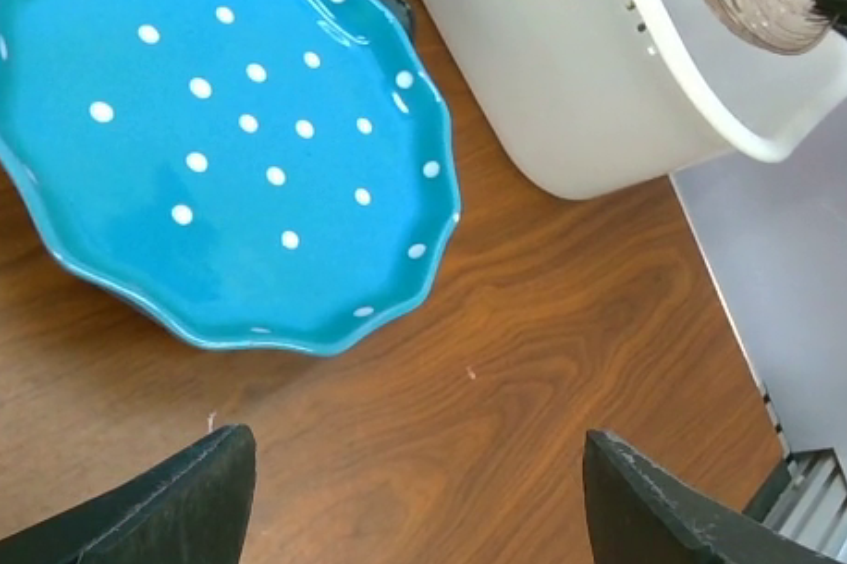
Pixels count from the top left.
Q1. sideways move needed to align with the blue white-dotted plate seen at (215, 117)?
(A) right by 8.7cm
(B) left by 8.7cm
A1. (B)

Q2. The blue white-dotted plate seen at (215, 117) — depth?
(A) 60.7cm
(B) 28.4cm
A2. (B)

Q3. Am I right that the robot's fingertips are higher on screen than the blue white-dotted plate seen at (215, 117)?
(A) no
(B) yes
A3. (A)

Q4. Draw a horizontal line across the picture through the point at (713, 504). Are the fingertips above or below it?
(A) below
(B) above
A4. (B)

